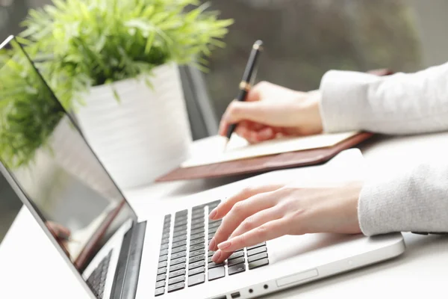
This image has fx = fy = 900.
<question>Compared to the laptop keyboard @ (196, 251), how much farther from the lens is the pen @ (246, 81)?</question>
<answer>0.32 meters</answer>
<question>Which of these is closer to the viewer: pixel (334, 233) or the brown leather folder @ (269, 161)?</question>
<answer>pixel (334, 233)</answer>
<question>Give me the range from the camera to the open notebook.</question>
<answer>1.00 meters</answer>
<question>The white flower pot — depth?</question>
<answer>1.04 meters</answer>
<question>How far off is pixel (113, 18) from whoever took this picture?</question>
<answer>1.02 meters</answer>
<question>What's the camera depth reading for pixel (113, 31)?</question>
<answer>1.01 meters</answer>
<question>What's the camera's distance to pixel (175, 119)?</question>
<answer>1.07 meters</answer>
